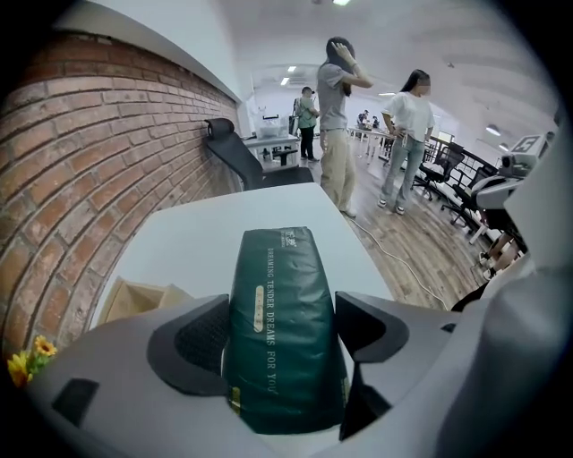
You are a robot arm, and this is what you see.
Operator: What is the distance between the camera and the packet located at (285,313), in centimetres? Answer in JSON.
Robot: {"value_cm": 7.9}
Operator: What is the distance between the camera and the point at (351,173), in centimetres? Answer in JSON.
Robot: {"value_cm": 118.3}
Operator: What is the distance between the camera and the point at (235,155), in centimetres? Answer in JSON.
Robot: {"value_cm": 96.3}
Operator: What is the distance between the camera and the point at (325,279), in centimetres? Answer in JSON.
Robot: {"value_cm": 9.8}
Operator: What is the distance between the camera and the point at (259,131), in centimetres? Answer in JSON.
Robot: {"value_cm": 133.6}
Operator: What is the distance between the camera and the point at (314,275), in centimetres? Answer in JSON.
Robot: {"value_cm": 9.8}
